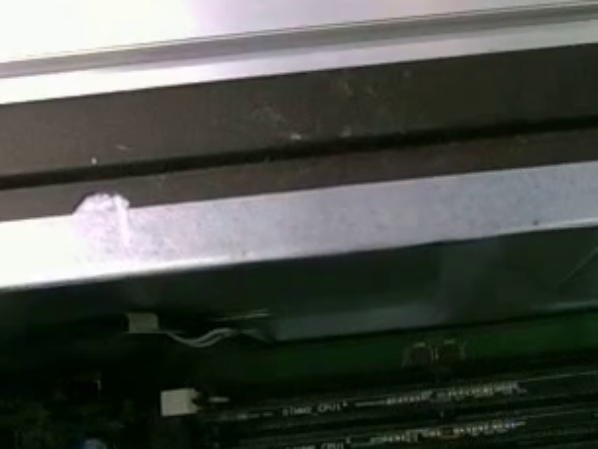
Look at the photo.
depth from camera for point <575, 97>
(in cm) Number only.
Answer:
7.4
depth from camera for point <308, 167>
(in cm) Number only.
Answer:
7.7
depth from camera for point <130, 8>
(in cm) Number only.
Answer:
27.5
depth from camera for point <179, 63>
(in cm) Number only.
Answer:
26.9
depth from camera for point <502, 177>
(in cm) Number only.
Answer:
7.4
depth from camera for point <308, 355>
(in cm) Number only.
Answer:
22.1
